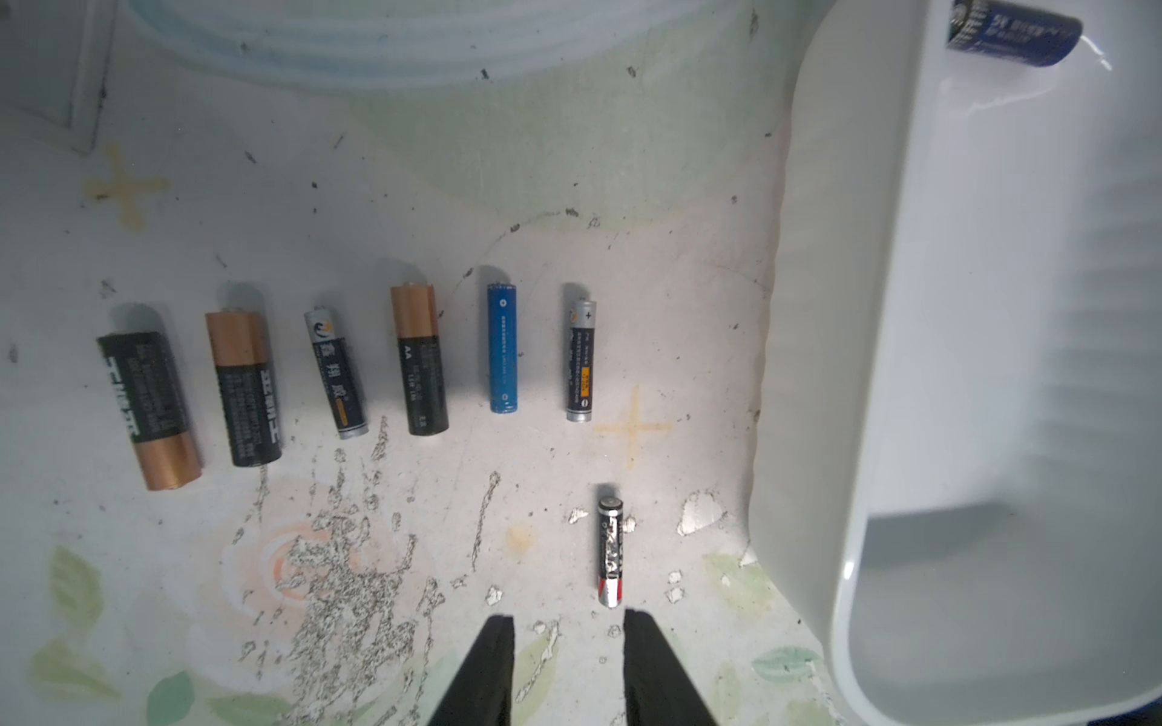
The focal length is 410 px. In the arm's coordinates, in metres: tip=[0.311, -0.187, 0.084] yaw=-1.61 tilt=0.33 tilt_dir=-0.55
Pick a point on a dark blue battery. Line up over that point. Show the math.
Dark blue battery: at (502, 293)
Spot straight below the gripper: (542, 478)
Offset right in the image ≈ -0.014 m
Offset up in the image ≈ 0.069 m
Image right, in the arm's axes = (cos(yaw), sin(yaw)) = (cos(-1.61), sin(-1.61)) = (-0.039, -0.999)
Image up, in the arm's axes = (-sin(yaw), cos(yaw)) = (0.999, -0.039)
Move = offset right × image right + offset up × image up = -0.014 × (-0.039, -0.999) + 0.069 × (0.999, -0.039) = (0.069, 0.011) m
New position = tip + move = (0.311, -0.187) + (0.069, 0.011) = (0.380, -0.176) m
Length of the move = √(0.069² + 0.011²) = 0.070 m
Lined up before moving (within 0.02 m)? 0.070 ≥ 0.02, so no
